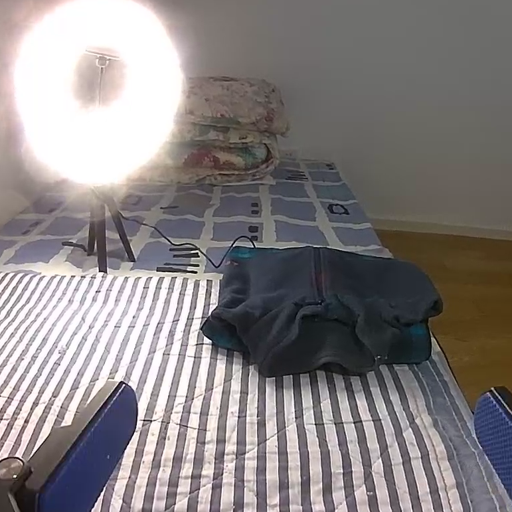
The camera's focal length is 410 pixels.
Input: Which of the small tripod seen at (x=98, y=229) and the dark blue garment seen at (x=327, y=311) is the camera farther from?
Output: The more distant is the small tripod.
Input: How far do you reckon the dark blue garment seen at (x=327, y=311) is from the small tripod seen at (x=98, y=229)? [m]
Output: It comes to 0.435 m.
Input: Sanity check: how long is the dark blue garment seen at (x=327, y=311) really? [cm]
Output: Roughly 31.6 cm at its longest.
